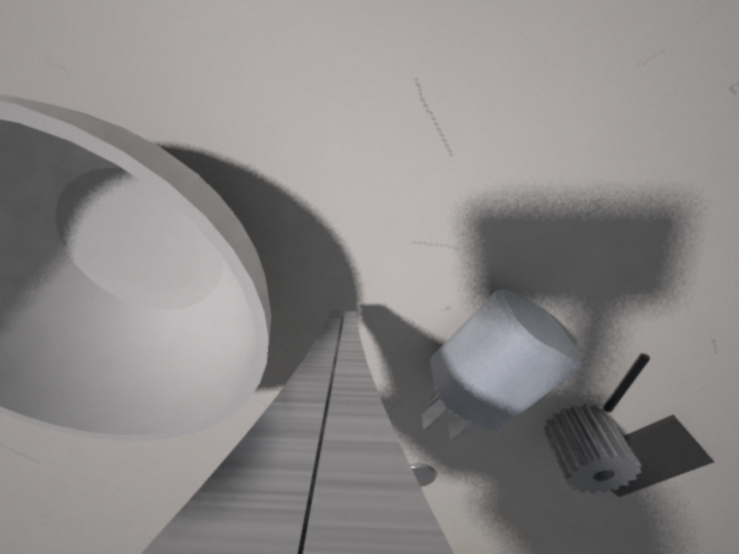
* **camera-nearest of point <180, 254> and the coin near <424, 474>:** point <180, 254>
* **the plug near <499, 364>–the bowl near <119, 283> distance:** 12.6 cm
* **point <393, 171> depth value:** 10.4 cm
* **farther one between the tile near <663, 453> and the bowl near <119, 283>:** the tile
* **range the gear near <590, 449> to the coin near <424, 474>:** 8.1 cm
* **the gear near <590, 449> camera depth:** 14.6 cm
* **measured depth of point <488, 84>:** 9.2 cm
